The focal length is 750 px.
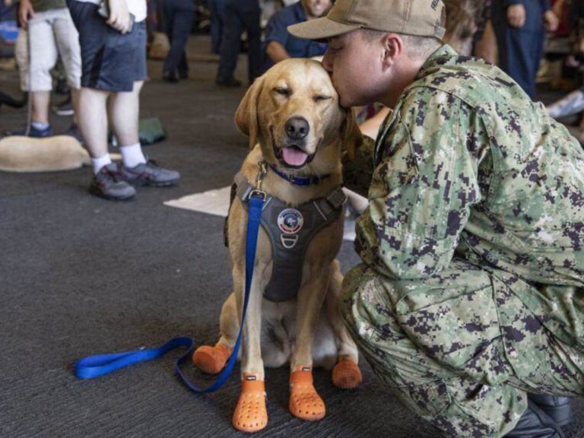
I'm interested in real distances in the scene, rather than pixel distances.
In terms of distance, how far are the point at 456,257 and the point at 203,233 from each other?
1.84 metres

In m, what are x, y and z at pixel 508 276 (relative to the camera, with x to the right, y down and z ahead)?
(0.48, 0.13, 1.66)

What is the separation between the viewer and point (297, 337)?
2014 mm

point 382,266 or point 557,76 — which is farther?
point 557,76

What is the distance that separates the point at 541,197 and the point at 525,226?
0.23 ft

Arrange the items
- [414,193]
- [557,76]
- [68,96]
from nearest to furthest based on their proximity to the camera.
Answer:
[414,193] < [68,96] < [557,76]

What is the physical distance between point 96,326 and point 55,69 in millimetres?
5441

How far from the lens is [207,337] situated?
237cm

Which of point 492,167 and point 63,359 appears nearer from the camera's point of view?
point 492,167

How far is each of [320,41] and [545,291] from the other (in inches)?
31.1

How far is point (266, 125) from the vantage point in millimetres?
1934

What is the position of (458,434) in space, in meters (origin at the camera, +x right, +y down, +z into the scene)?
(0.37, 0.48, 1.67)

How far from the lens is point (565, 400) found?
1.88 meters

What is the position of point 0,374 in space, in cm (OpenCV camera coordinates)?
(-80, 43, 207)

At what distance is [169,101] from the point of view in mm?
7574

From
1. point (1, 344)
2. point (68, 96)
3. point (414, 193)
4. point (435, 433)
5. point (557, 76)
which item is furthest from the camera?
point (557, 76)

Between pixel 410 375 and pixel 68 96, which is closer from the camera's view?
pixel 410 375

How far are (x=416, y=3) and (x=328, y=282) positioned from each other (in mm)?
786

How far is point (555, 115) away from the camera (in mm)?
5140

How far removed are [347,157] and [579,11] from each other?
247 inches

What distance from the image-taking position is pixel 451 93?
1508 mm

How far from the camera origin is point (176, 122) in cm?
636

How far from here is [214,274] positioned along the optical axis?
113 inches
